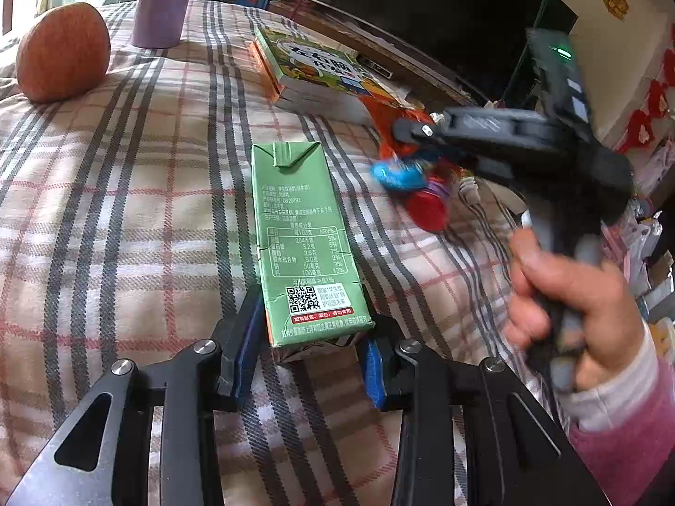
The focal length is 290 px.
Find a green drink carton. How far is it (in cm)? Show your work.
Position in the image: (302, 240)
Edge pixels: (258, 247), (347, 235)
Apparent span = sqrt((347 - 258)**2 + (247 - 235)**2) = 90 px
Physical span ~ 3.1 cm
Distance = focal length * physical span / apparent span = 290 * 3.1 / 90 = 10.0 cm
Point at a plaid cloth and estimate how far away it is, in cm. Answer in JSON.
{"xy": [70, 227], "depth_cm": 9.8}
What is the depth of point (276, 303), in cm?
8.2
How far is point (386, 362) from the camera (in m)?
0.072
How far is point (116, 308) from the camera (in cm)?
9.0
